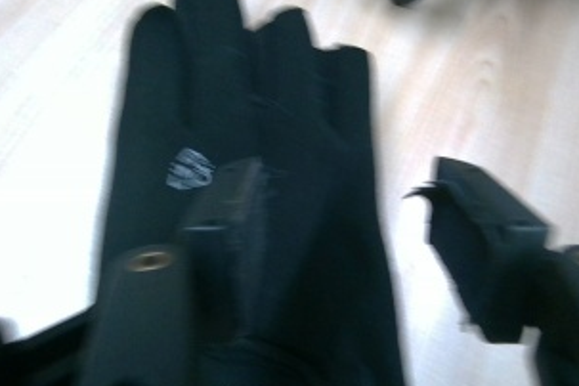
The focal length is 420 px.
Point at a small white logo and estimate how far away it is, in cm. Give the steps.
Pixel: (192, 169)
Edge pixels: (187, 187), (196, 152)
Size in the image = √((196 − 187)² + (187 − 152)²) = 36 px
Real size ≈ 1.5 cm
Distance = focal length × real size ÷ size in the image = 420 × 1.5 ÷ 36 = 17.5 cm
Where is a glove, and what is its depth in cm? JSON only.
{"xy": [239, 94], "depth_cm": 17.8}
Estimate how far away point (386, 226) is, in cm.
17.7
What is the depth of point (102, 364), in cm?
5.3
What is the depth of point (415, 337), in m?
0.162
